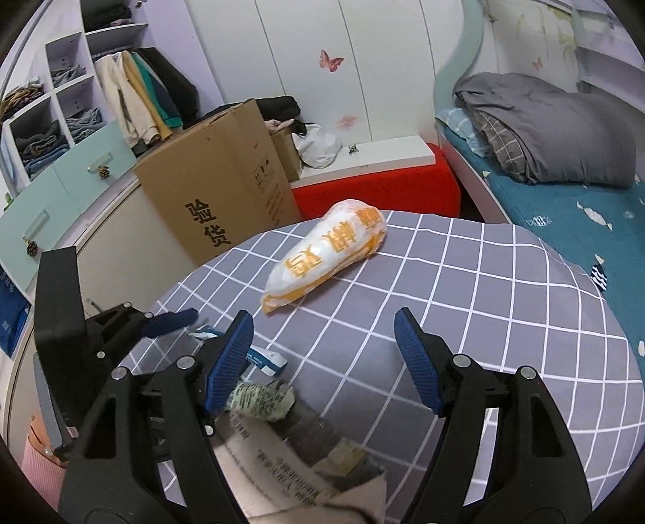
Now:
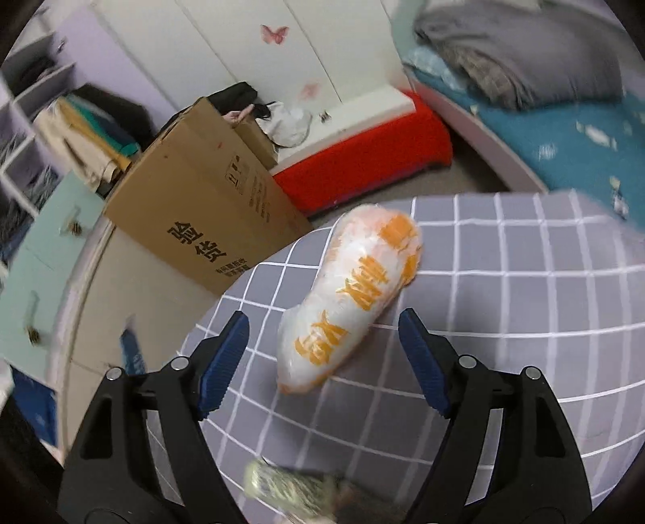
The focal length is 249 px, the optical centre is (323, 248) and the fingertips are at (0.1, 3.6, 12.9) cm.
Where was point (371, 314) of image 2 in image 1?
[338, 256]
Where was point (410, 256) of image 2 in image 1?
[374, 235]
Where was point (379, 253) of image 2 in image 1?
[353, 223]
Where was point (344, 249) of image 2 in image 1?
[332, 215]
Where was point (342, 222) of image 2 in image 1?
[335, 205]
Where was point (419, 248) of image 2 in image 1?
[381, 232]
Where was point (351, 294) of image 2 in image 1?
[329, 239]
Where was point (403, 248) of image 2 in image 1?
[370, 226]
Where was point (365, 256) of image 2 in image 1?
[344, 221]
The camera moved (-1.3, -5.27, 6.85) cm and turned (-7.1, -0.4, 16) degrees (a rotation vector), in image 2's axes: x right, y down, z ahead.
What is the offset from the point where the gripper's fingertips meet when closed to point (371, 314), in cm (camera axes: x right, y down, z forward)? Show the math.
Match in image 1: (338, 256)
Lens distortion: small
Corrected for the turn = (338, 256) rotated by (7.1, 0.4, -16) degrees = (337, 221)
Shift in y = 221 − 314 = -93 px
Pixels from centre = 221 − 248 = -27 px
Depth = (focal length × move down − pixels from centre × move ahead) / shift = (249 × (-5.27) − (-27) × 6.85) / (-93) = (-1312.23 − (-184.95)) / (-93) = -1127.28 / (-93) = 12.1 cm
Right of the camera = (x − centre x) × depth / focal length = (371 − 323) × 12.1 / 249 = 2.3 cm
Down from the camera = (y − centre y) × depth / focal length = (314 − 248) × 12.1 / 249 = 3.2 cm
Offset = (right, down, depth) − fingertips = (2.3, 3.2, 12.1) − (0.1, 3.6, 12.9) = (2.2, -0.4, -0.8) cm
Would closing now pinch that exact spot? maybe
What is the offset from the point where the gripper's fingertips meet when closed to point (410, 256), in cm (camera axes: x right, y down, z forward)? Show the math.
Match in image 1: (374, 235)
Lens distortion: small
Corrected for the turn = (374, 235) rotated by (7.1, 0.4, -16) degrees = (367, 190)
Shift in y = 190 − 256 = -66 px
Pixels from centre = 190 − 248 = -58 px
Depth = (focal length × move down − pixels from centre × move ahead) / shift = (249 × (-5.27) − (-58) × 6.85) / (-66) = (-1312.23 − (-397.3)) / (-66) = -914.93 / (-66) = 13.9 cm
Right of the camera ≈ 5.0 cm
Down from the camera ≈ 0.4 cm
Offset = (right, down, depth) − fingertips = (5.0, 0.4, 13.9) − (0.1, 3.6, 12.9) = (4.9, -3.2, 1.0) cm
Would closing now pinch that exact spot? no
